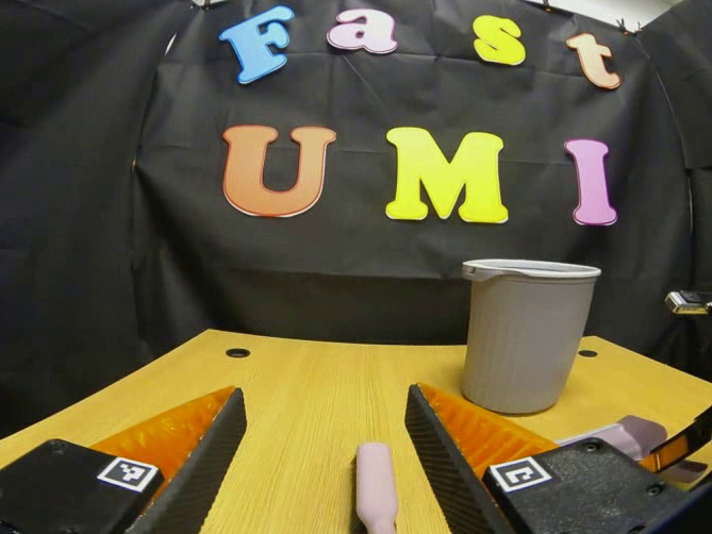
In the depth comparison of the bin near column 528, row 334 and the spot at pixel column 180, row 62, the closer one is the bin near column 528, row 334.
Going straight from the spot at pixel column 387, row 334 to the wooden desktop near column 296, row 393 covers 43cm.
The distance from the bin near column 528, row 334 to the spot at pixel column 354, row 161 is 67cm.
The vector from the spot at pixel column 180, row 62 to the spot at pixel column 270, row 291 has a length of 91cm.
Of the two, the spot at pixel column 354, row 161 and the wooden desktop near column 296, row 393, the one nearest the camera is the wooden desktop near column 296, row 393.
